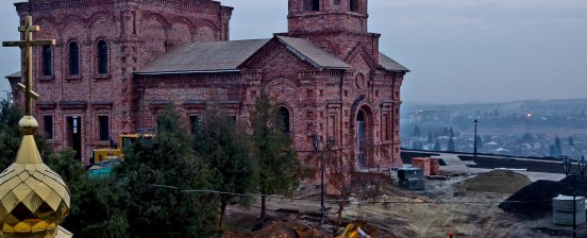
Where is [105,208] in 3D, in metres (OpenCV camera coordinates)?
(-3.20, 1.53, 13.34)

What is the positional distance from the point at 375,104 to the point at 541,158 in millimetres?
17589

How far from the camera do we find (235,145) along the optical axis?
24.3 meters

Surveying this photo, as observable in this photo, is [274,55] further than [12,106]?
Yes

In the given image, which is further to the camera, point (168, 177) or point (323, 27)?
point (323, 27)

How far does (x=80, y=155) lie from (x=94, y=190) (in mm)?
27847

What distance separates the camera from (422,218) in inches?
1130

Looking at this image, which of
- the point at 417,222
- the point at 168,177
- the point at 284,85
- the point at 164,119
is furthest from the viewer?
the point at 284,85

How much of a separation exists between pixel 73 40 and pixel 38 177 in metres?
35.8

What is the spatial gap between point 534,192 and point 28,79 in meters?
27.8

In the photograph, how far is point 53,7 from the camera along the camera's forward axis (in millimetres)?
40261

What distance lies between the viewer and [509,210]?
97.7 ft

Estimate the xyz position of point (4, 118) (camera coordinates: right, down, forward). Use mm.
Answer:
(-7723, -14, 20997)

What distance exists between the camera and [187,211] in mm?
15381

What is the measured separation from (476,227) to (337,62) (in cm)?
1033

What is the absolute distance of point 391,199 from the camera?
31.6 metres

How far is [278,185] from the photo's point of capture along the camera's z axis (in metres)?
26.2

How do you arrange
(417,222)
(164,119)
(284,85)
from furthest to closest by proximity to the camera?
(284,85), (417,222), (164,119)

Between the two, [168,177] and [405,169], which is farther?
[405,169]

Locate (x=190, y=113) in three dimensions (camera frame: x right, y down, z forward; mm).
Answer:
(-4788, -272, 36551)

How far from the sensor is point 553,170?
1704 inches

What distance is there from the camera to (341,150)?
110ft

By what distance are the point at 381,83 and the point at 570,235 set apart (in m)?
14.3
